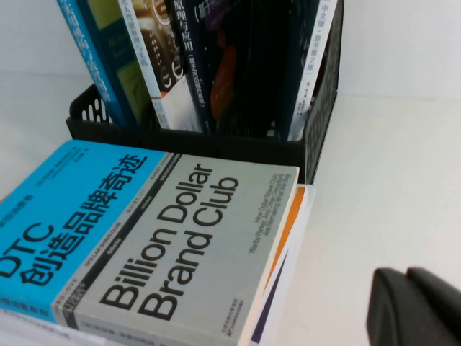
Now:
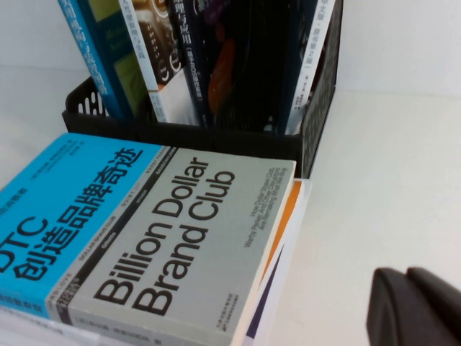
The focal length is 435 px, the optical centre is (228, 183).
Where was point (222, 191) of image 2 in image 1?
[226, 197]
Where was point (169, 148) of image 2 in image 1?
[173, 154]
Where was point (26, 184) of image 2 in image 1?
[32, 190]
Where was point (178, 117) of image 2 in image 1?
[181, 123]
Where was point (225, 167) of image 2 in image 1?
[229, 173]
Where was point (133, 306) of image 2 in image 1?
[139, 311]
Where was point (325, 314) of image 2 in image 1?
[329, 319]
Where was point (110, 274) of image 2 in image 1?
[115, 279]
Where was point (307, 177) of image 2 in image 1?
[311, 183]
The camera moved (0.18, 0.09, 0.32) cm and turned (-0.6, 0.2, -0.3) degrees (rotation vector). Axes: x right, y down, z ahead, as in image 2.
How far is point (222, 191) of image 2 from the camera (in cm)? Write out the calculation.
Match in image 1: (226, 197)
Lens distortion: small
Without the rotation = (226, 197) rotated by (0.6, -0.2, 0.3) degrees = (224, 192)
Disparity in x = 224 - 222 = 2 px, too small to triangulate
Depth ≈ 35.0 cm
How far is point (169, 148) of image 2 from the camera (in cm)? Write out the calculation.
Match in image 1: (173, 154)
Lens distortion: small
Without the rotation = (173, 154) rotated by (0.6, -0.2, 0.3) degrees = (172, 149)
Disparity in x = 172 - 169 = 3 px, too small to triangulate
Depth ≈ 40.3 cm
